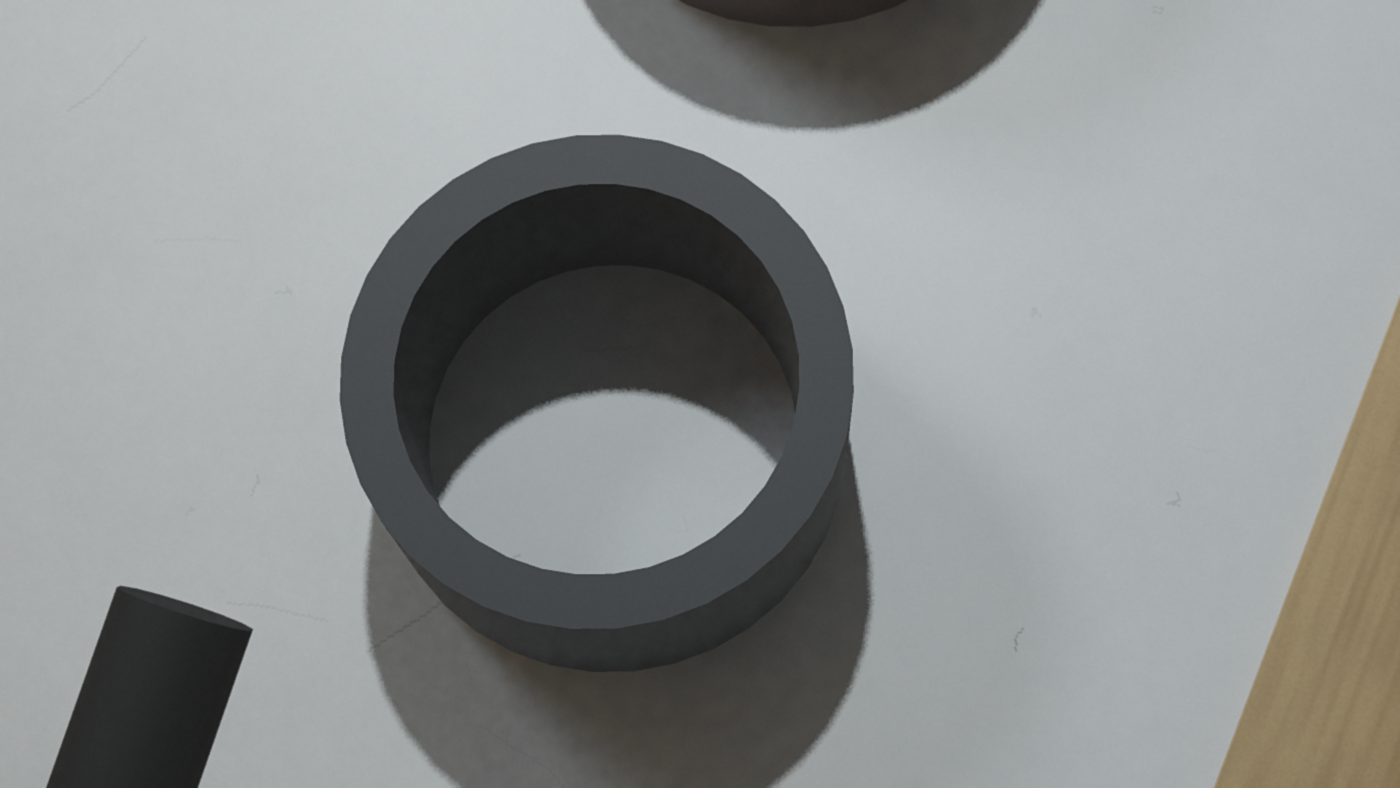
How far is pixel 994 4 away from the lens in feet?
1.71

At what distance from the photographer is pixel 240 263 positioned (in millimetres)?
510

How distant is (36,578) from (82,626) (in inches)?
0.56

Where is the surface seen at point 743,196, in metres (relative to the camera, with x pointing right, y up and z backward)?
(0.008, 0.038, -0.460)

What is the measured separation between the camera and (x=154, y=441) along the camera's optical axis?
50.0 centimetres

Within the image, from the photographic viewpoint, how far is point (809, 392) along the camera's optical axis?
1.472ft

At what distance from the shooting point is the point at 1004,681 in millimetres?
481

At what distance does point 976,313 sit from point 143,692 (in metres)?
0.21

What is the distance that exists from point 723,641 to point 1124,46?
155 mm

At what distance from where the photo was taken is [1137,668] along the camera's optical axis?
0.48 meters

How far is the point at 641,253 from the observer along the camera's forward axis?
498 millimetres

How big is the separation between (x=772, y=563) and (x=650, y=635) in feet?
0.09

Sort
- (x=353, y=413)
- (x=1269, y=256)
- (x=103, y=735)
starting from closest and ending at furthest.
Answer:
(x=103, y=735), (x=353, y=413), (x=1269, y=256)

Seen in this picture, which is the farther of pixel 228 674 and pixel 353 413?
pixel 353 413

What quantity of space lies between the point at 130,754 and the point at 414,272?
0.418ft

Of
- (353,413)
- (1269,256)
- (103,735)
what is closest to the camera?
(103,735)

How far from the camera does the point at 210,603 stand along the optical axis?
49.0 cm

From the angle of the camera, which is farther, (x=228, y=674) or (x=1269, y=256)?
(x=1269, y=256)

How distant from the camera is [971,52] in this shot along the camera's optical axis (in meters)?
0.52

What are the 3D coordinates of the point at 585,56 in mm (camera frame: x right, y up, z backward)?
(-25, 73, -521)

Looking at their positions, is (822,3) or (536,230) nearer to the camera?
(536,230)

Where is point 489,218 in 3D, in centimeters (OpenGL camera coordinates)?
(-4.0, 3.4, -46.2)

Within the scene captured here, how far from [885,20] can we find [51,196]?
18.2cm
